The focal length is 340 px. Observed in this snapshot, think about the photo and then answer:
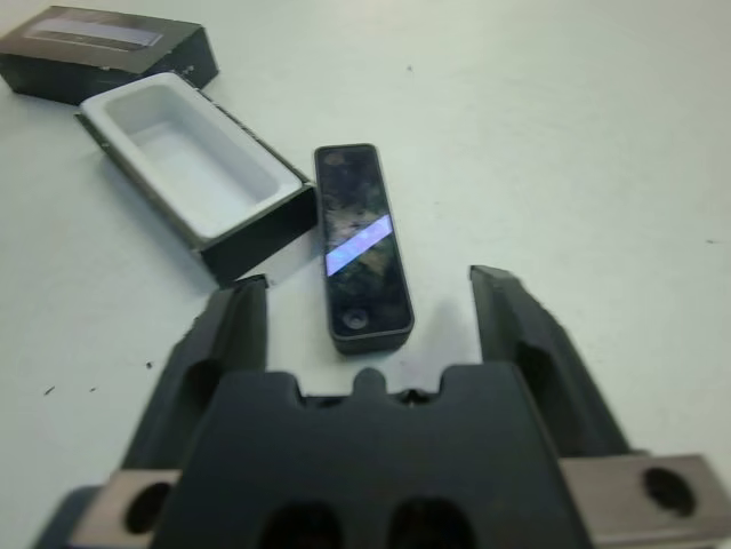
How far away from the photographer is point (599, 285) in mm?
131

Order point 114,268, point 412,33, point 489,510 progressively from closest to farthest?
1. point 489,510
2. point 114,268
3. point 412,33

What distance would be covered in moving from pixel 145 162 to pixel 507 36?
244 mm

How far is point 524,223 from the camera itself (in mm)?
146

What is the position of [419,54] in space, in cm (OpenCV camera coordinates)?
(2.7, -15.2, 21.6)

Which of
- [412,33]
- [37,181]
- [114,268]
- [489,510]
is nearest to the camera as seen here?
[489,510]

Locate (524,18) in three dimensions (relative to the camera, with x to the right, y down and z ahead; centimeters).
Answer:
(10.9, -20.2, 24.7)

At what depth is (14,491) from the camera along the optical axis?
0.089m

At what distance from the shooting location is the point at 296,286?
12.5 cm

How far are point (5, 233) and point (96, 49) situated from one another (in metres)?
0.100

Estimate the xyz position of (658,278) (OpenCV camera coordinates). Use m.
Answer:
(0.112, -0.006, 0.134)

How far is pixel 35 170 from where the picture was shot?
0.151m

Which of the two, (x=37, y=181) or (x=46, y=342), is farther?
(x=37, y=181)

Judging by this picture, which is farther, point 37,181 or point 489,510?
point 37,181

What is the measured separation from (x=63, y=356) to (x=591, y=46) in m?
0.336

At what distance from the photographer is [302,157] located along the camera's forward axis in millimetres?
161

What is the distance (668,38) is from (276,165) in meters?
0.313

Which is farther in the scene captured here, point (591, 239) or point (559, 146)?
point (559, 146)

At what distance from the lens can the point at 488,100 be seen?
0.631 feet

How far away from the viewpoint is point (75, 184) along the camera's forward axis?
0.483ft

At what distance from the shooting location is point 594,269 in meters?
0.135

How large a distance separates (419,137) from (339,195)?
72 millimetres
